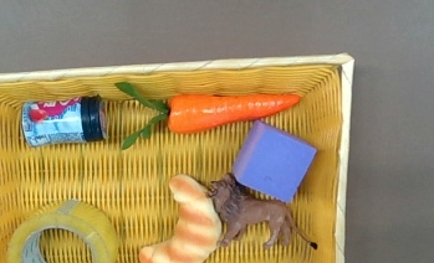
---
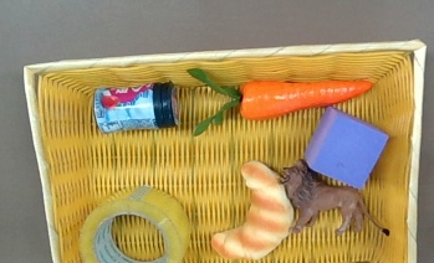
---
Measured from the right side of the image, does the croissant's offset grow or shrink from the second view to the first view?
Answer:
grow
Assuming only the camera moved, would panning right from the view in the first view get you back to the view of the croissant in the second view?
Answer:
no
